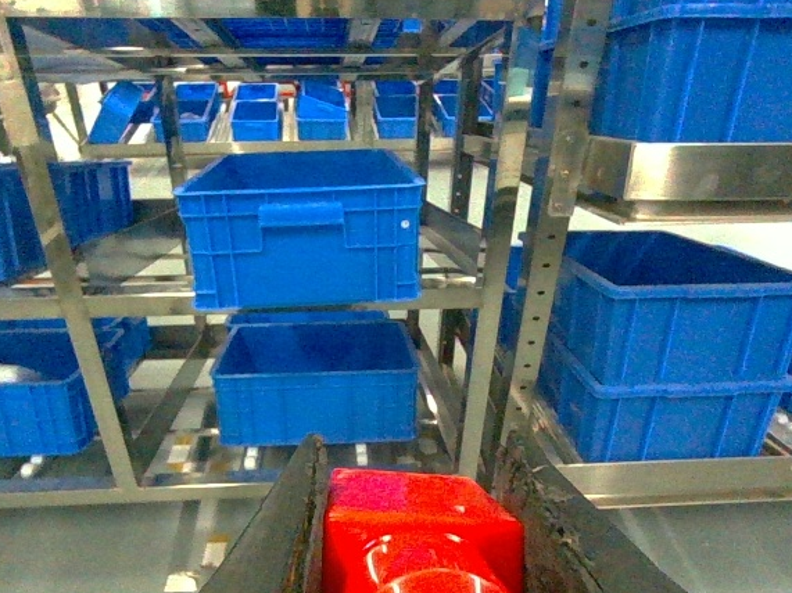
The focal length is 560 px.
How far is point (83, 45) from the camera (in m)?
0.877
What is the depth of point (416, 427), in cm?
119.6
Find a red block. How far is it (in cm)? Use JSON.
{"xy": [423, 556], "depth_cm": 7.8}
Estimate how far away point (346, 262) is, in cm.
74.8
